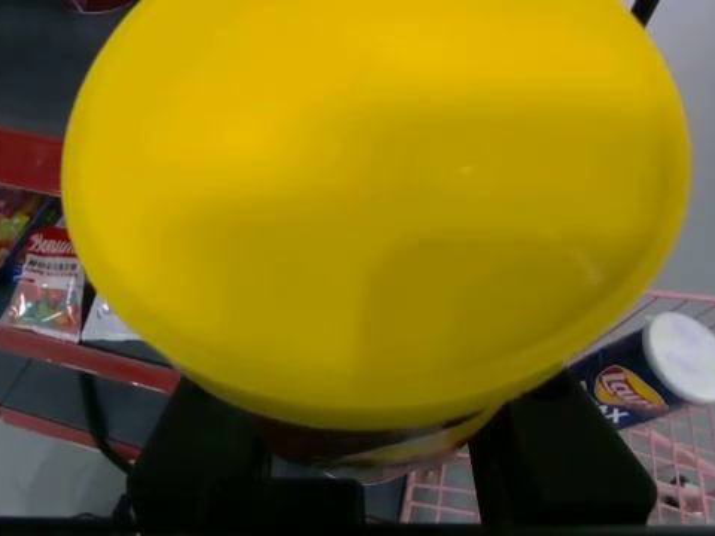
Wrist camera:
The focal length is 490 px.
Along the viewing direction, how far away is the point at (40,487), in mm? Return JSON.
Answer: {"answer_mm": 999}
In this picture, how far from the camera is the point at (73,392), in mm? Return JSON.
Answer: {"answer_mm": 1018}
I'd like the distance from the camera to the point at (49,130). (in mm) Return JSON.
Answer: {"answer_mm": 305}
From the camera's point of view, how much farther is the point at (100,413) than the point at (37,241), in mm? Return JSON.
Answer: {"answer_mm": 297}
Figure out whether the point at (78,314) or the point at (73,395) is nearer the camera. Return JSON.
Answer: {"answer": "point at (78,314)"}
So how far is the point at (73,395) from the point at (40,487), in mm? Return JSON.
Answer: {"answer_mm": 207}
